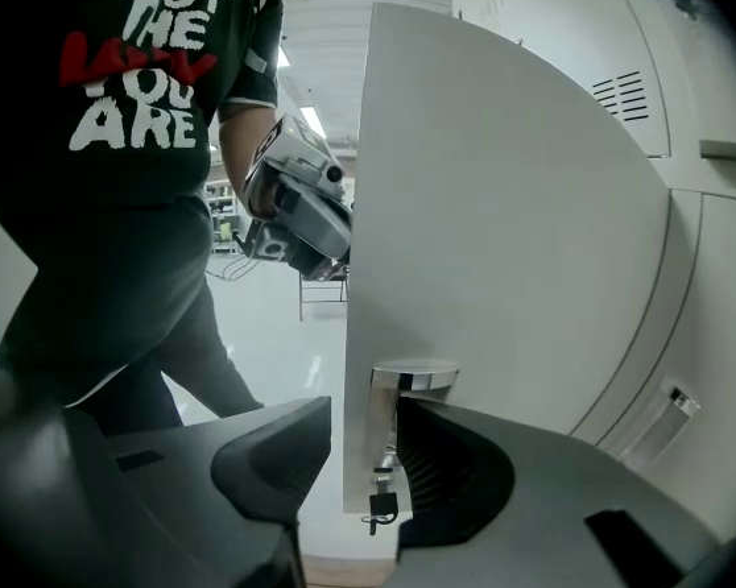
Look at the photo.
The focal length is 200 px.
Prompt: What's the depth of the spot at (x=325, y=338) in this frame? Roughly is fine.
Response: About 1.73 m

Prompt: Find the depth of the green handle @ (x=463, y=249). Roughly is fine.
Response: No green handle in view

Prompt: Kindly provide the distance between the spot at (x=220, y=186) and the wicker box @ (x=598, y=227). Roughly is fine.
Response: Not visible

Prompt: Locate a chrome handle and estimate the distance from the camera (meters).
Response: (x=412, y=381), 0.08 m

